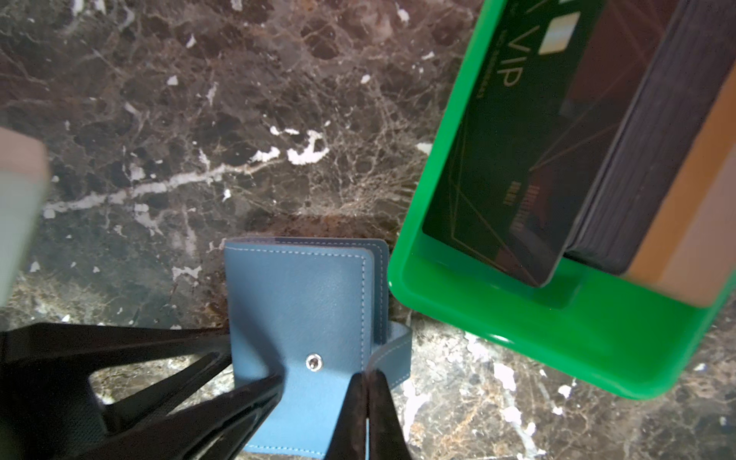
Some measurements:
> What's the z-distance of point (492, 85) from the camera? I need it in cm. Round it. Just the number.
10
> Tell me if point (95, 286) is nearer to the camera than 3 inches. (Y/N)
N.
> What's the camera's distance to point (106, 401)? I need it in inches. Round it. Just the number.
7
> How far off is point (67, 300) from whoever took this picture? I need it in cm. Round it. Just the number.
16
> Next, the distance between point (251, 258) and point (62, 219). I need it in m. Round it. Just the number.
0.14
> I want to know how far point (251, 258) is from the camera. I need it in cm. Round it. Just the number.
12
